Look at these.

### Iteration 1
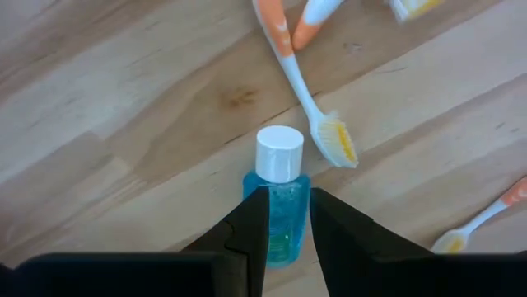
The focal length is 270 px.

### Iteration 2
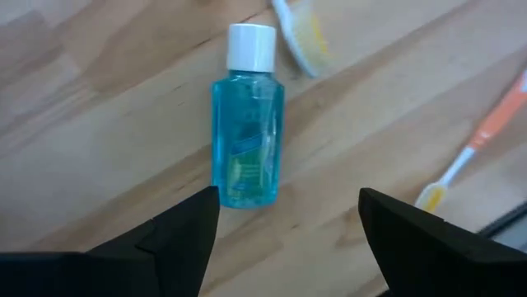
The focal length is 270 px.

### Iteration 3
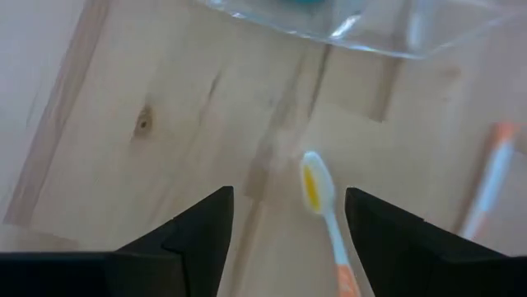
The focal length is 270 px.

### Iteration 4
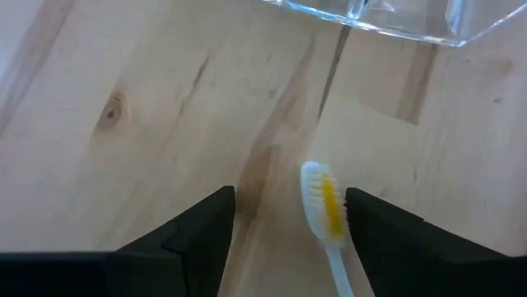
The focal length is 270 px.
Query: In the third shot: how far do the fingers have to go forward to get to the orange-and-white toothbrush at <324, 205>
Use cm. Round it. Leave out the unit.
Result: 4
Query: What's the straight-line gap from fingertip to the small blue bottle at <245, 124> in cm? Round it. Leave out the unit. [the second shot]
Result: 4
